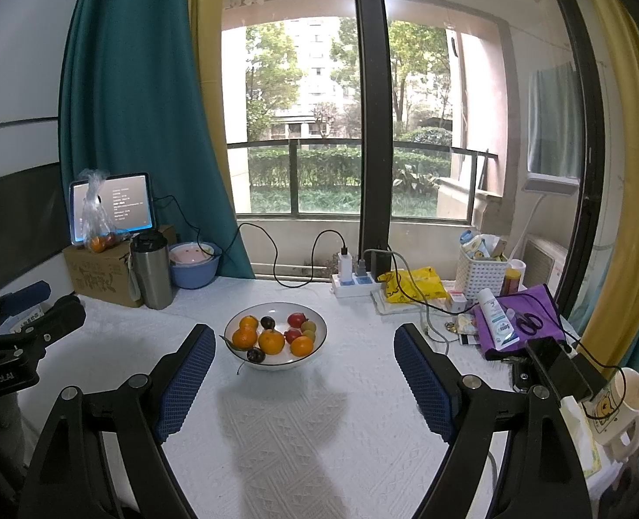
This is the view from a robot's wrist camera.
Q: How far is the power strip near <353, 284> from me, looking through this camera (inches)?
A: roughly 23.8 inches
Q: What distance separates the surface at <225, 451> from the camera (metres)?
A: roughly 0.252 metres
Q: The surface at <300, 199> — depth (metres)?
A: roughly 2.129 metres
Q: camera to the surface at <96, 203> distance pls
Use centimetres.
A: roughly 47.7 centimetres
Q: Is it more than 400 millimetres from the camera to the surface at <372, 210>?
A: yes
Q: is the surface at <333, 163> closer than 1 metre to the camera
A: no
